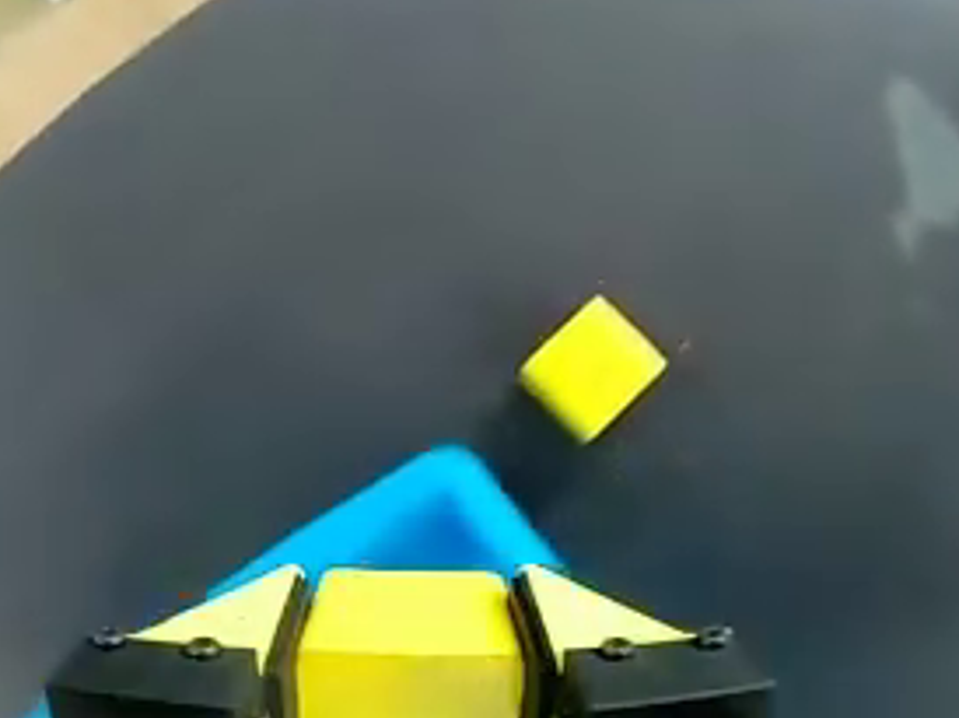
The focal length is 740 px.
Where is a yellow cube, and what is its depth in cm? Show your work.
Position in the image: (596, 362)
Endpoints: (550, 410), (634, 326)
Span in the image = √((634 − 550)² + (410 − 326)²) = 119 px
Real span ≈ 3.6 cm
Depth = focal length × real span ÷ span in the image = 740 × 3.6 ÷ 119 = 22.4 cm
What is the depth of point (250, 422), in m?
0.252
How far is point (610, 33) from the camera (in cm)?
26.8
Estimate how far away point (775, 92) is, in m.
0.251
